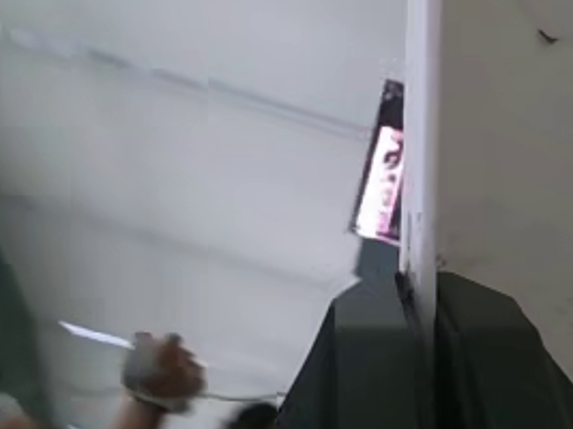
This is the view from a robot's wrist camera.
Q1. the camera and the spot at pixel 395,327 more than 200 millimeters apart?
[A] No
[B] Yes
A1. [A]

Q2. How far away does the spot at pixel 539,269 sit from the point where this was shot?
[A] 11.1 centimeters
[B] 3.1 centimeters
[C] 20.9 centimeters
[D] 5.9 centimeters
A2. [A]

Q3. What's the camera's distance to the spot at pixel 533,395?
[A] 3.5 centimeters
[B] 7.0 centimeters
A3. [B]

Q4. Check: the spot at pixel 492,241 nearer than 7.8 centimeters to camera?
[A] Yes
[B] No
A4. [B]

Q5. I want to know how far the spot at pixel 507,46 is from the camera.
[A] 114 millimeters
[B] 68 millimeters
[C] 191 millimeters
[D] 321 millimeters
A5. [A]

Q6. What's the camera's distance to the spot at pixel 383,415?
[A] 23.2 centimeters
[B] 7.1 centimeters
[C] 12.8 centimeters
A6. [B]

